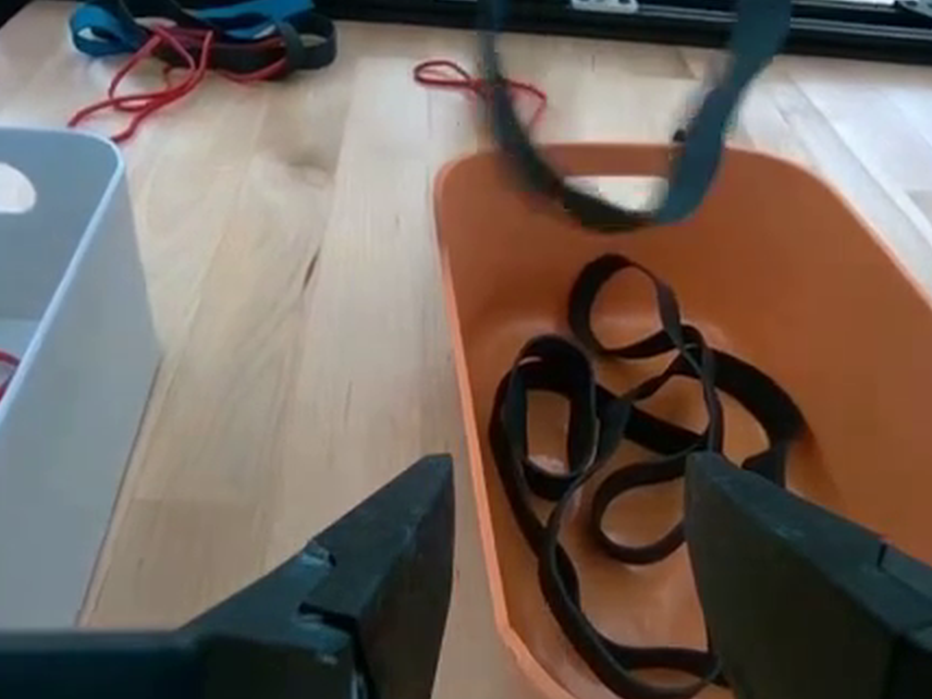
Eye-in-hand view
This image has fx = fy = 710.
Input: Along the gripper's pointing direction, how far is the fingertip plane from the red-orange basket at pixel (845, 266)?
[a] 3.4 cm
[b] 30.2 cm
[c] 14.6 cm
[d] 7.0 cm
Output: c
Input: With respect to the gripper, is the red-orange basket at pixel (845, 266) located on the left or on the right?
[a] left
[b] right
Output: b
